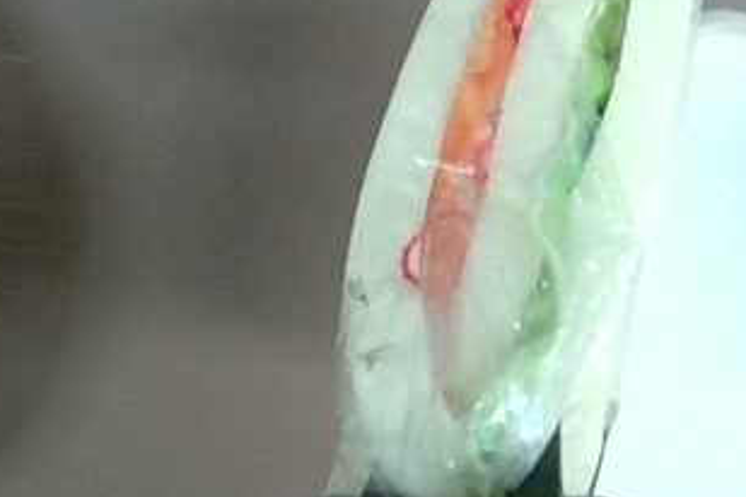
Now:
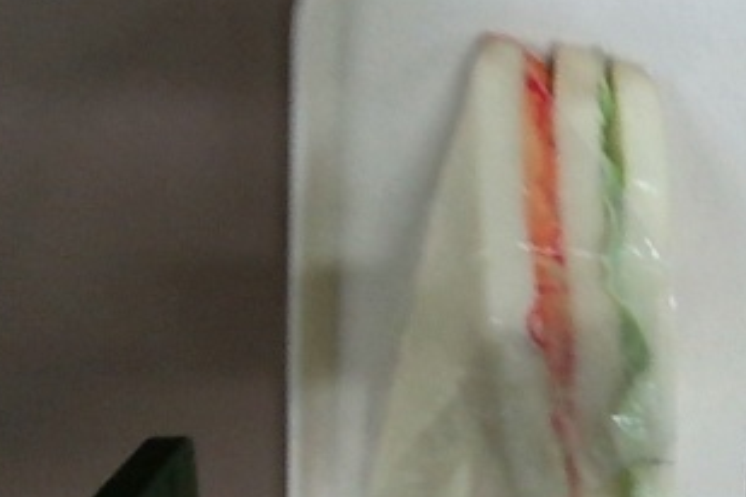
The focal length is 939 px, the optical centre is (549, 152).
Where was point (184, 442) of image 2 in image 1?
on the gripper
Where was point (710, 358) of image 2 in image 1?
out of view
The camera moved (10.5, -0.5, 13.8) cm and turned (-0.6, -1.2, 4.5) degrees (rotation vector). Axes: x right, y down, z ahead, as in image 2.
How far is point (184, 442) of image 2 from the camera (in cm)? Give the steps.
Same point in image 1: it moves with the camera, so can't triangulate
Estimated depth ≈ 14.6 cm
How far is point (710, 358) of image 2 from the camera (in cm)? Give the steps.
Same point in image 1: out of view, so can't triangulate
Estimated depth ≈ 28.0 cm
